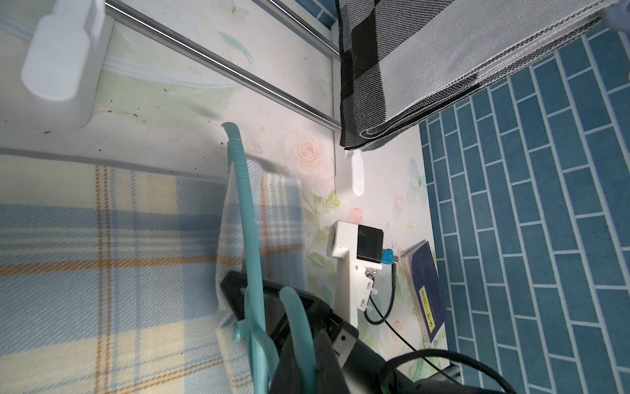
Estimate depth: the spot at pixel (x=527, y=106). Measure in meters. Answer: around 0.524 m
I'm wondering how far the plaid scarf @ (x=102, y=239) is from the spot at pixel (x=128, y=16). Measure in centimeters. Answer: around 23.0 cm
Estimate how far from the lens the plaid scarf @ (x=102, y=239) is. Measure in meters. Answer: around 0.189 m
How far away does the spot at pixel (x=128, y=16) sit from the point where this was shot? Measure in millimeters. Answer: around 242 mm
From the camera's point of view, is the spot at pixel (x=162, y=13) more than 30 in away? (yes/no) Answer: no
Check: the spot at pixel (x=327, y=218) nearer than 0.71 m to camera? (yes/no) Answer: yes
